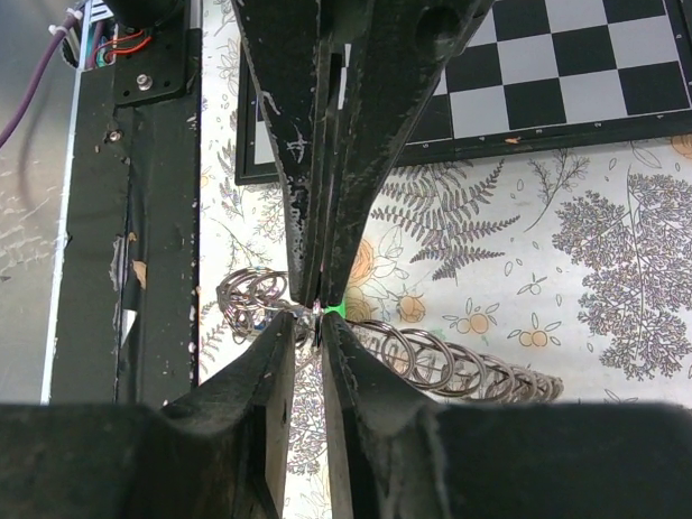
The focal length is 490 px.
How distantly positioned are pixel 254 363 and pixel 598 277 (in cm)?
27.9

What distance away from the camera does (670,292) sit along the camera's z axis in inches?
12.03

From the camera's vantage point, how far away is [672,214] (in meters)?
0.318

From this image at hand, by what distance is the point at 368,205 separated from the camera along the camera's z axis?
0.376 ft

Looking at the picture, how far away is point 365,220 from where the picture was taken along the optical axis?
0.118 metres

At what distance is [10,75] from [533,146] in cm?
49.3

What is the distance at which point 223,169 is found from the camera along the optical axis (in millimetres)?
386

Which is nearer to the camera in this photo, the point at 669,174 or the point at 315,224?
the point at 315,224

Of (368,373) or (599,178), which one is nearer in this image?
(368,373)

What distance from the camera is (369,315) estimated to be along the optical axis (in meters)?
0.333

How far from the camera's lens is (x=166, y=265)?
0.370 m

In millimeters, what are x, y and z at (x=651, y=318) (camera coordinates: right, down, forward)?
(182, 36, 303)

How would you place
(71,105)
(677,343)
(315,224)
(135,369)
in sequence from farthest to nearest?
(71,105)
(135,369)
(677,343)
(315,224)

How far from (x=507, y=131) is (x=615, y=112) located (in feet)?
0.216

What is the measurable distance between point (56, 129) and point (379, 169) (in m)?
0.436

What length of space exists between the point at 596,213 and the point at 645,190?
0.111 feet

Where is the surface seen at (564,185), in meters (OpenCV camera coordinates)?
(0.145, -0.049, 0.335)

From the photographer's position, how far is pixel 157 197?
389 millimetres

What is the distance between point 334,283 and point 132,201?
32.0 centimetres

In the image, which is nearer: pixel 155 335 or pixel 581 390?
pixel 581 390

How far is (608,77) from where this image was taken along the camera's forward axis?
1.078 feet

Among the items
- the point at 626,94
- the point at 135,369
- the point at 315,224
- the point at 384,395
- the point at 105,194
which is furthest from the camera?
the point at 105,194

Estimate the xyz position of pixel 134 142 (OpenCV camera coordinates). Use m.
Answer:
(-0.184, -0.101, 0.407)
